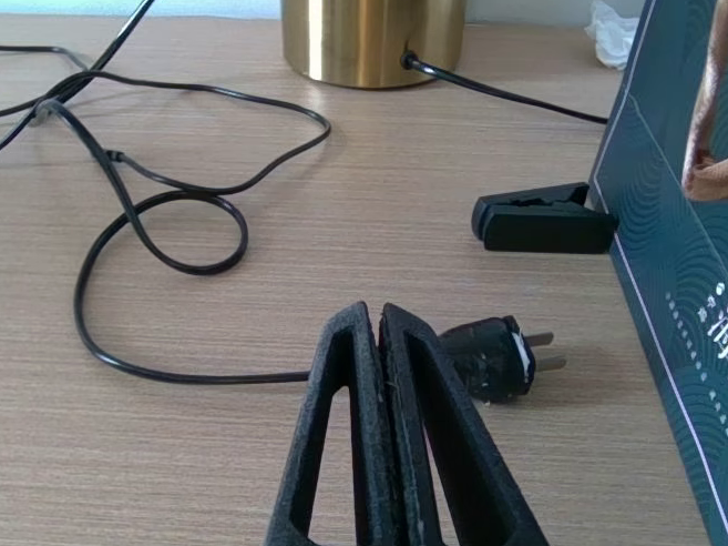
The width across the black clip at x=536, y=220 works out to 3 cm.
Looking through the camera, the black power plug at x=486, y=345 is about 27 cm away.
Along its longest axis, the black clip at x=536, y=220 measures 7 cm.
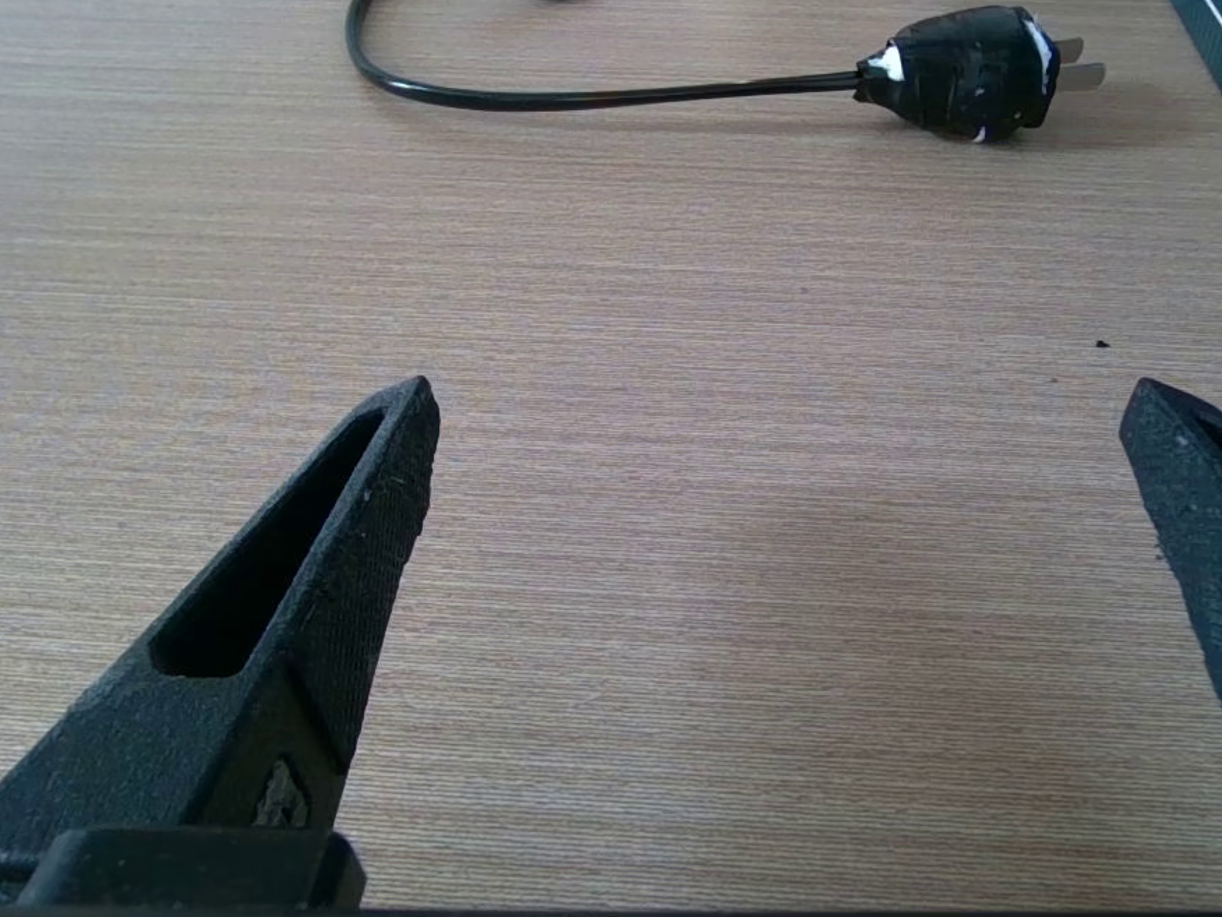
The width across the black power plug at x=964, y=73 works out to 3 cm.
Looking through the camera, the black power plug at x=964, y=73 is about 21 cm away.
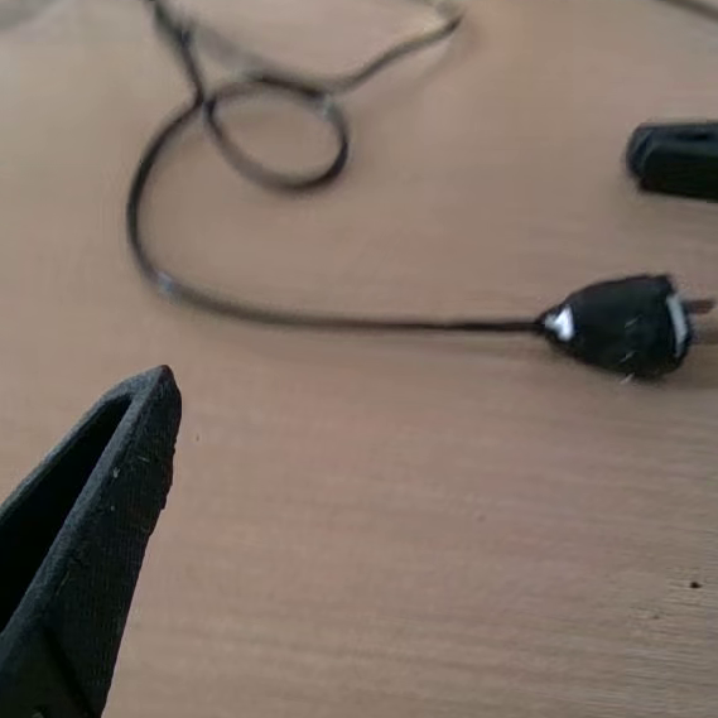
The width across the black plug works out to 4 cm.
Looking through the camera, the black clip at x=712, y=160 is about 31 cm away.
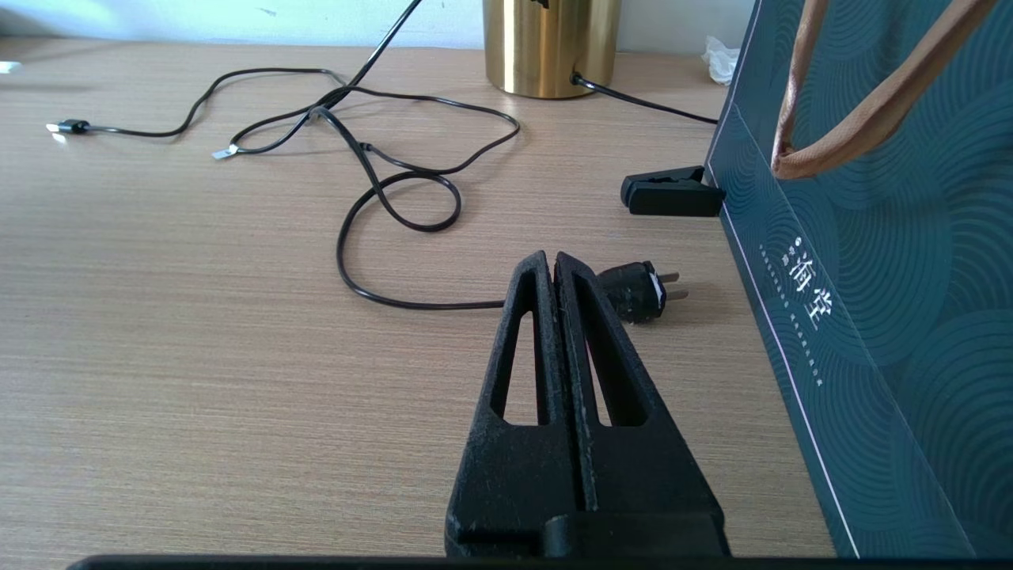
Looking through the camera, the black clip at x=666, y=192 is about 34 cm away.
